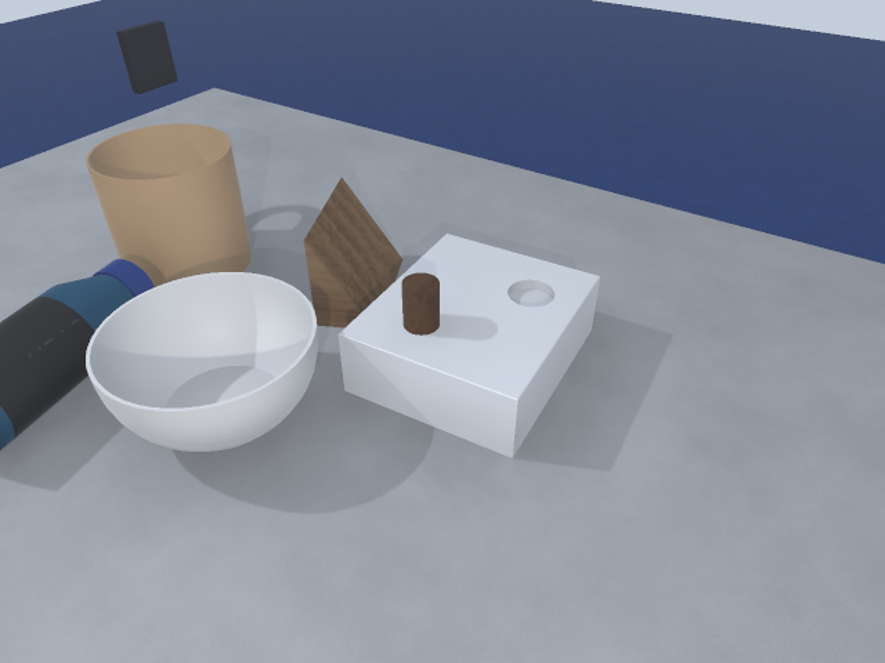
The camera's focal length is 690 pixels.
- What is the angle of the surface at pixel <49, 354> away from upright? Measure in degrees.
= 32
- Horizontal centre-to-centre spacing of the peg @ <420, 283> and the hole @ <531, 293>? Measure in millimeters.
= 58
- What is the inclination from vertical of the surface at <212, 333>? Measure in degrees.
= 32
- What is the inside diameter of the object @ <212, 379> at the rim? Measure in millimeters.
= 91
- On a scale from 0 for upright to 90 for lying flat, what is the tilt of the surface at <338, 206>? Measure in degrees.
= 33
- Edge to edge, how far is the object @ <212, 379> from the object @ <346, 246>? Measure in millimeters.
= 26
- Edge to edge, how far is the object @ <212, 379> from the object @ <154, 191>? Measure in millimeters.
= 55
